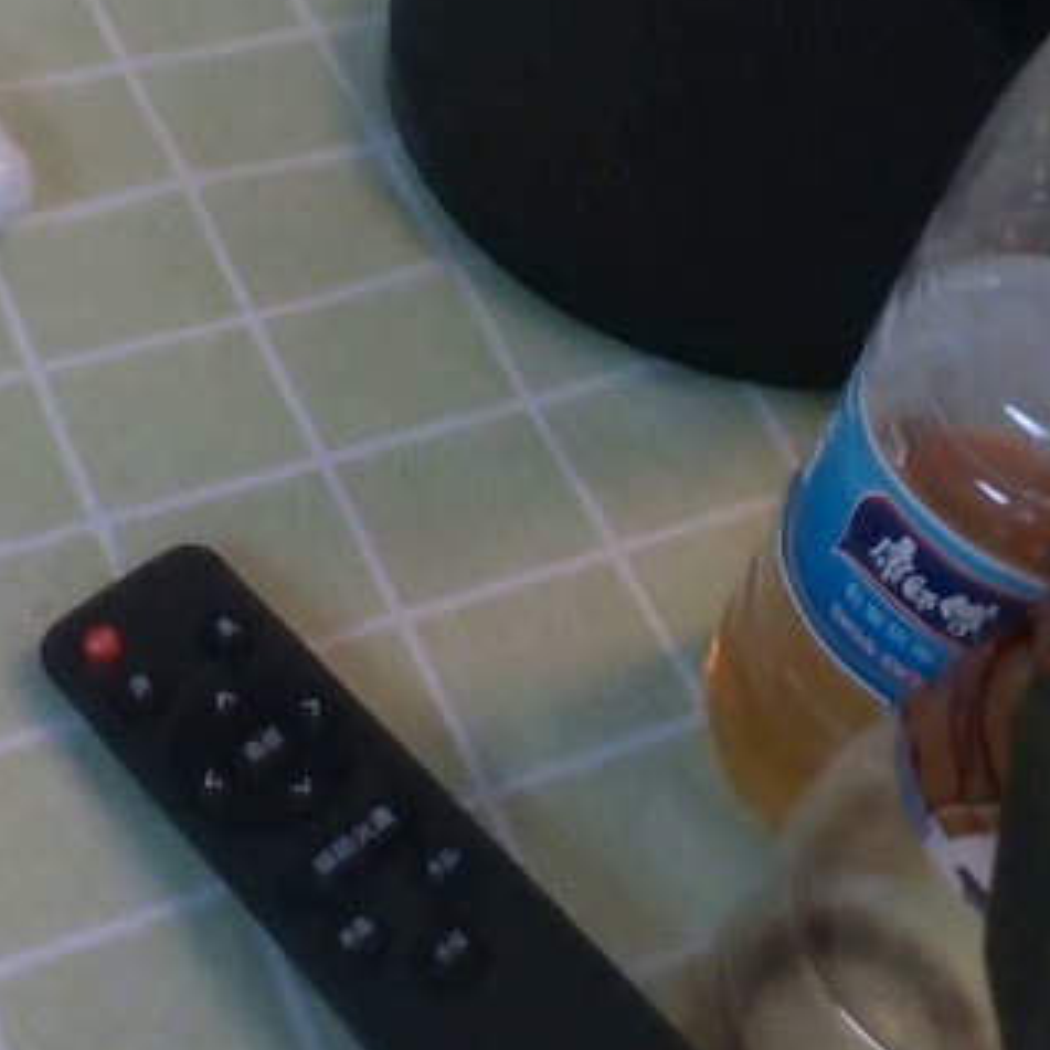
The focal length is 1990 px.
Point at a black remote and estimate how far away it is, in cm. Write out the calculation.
Location: (495, 1015)
Edge pixels: (308, 980), (475, 819)
Size in pixels = √((475 − 308)² + (980 − 819)²) = 232 px
True size ≈ 3.9 cm
Distance from the camera = focal length × true size ÷ size in pixels = 1990 × 3.9 ÷ 232 = 33.5 cm
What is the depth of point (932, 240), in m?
0.279
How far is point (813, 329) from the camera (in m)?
0.432
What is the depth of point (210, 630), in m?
0.365
